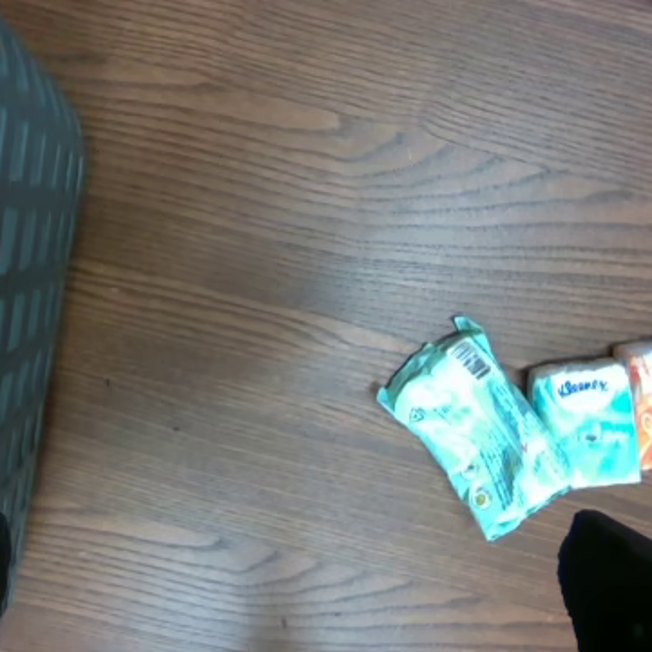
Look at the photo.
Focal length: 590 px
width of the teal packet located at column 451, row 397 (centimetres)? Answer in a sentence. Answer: I'd estimate 6.5 centimeters.
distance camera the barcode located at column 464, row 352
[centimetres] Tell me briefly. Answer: Looks like 35.6 centimeters.
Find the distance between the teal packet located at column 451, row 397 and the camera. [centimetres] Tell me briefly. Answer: Roughly 35.7 centimeters.
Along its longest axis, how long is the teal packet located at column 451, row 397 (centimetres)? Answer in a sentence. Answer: I'd guess 11.6 centimeters.
